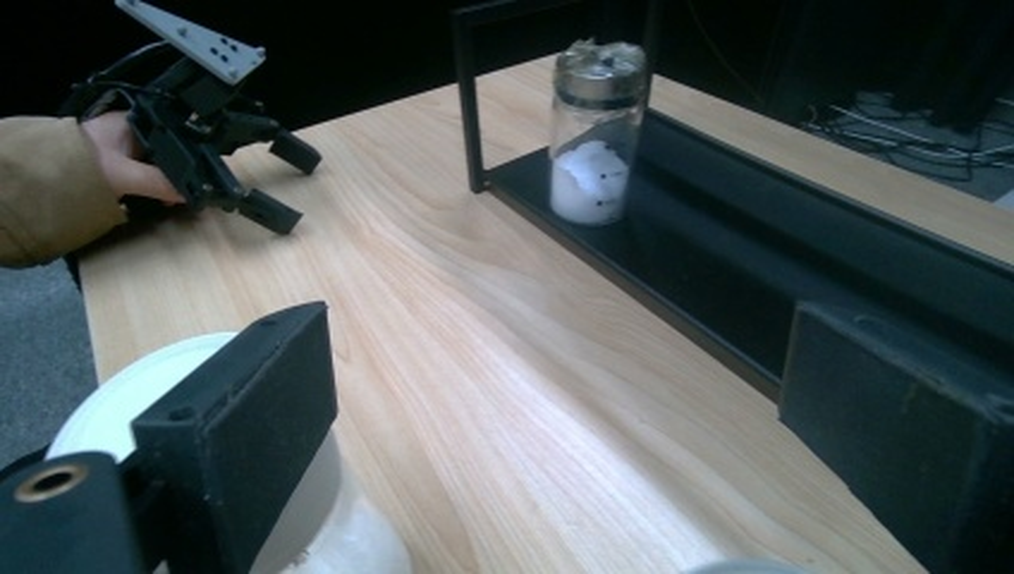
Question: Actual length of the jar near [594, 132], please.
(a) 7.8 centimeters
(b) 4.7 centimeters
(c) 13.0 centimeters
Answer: (c)

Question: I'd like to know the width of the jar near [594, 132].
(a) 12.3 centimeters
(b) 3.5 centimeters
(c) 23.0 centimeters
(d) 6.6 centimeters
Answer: (d)

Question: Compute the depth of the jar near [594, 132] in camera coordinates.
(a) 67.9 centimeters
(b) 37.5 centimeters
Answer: (b)

